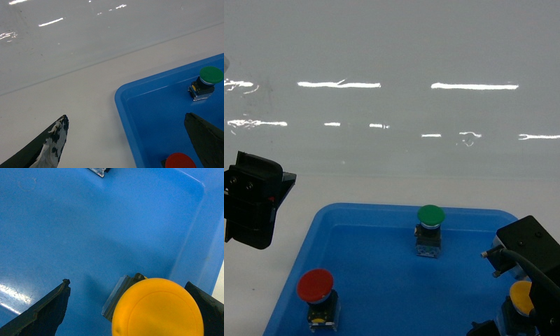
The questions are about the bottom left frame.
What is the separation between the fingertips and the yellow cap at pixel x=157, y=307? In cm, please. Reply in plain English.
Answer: Right now, the yellow cap at pixel x=157, y=307 is 3.9 centimetres from the gripper tips.
